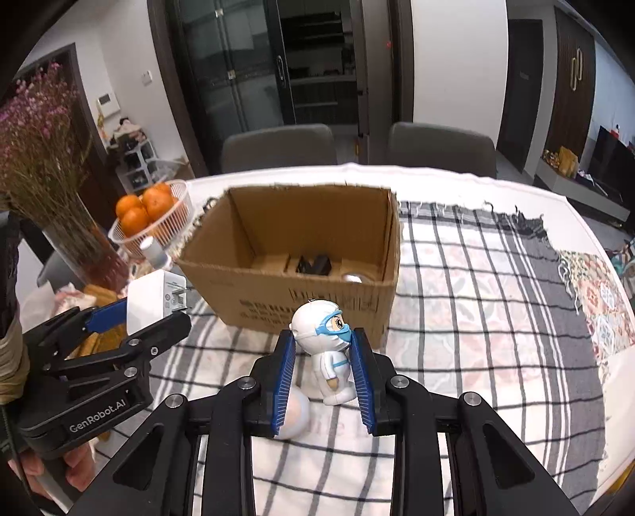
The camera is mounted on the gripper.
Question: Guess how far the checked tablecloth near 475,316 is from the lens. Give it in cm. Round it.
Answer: 31 cm

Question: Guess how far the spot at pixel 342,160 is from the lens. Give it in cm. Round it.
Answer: 225 cm

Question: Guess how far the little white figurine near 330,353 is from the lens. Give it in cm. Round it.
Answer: 11 cm

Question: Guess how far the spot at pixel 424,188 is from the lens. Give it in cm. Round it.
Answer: 54 cm

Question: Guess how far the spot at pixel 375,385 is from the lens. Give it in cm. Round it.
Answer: 7 cm

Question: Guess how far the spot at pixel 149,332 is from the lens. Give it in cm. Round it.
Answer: 11 cm

